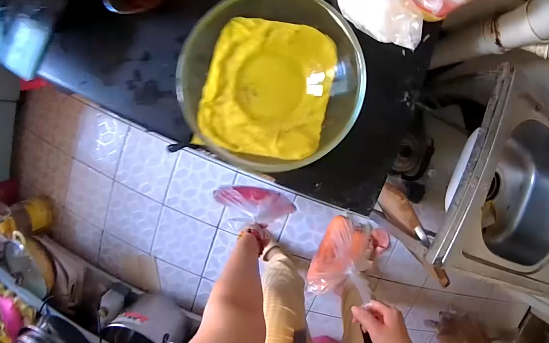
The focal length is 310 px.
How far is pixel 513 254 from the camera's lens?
0.58 metres

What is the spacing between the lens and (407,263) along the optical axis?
1.29 m

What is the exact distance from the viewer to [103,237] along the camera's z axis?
1.23 meters

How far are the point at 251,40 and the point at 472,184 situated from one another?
1.459ft

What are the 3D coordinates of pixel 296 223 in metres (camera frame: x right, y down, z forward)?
(0.083, 0.206, 1.222)

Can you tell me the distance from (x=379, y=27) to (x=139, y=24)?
1.263ft

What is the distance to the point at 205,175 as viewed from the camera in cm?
123.5

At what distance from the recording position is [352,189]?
1.545ft

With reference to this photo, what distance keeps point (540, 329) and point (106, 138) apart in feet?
9.80

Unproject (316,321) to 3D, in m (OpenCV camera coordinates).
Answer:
(0.171, 0.699, 1.310)

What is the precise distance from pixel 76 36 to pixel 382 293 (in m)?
1.43

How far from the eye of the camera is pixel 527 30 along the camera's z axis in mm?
357

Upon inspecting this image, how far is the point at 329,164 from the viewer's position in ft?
1.52

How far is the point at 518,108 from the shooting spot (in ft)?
1.53

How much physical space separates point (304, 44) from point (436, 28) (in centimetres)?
24.0

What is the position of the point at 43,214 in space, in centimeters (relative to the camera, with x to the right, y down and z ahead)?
(-114.3, 23.8, 120.0)

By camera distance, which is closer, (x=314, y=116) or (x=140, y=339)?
(x=314, y=116)

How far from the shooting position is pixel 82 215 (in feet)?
3.96

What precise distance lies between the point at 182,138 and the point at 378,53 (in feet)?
1.09
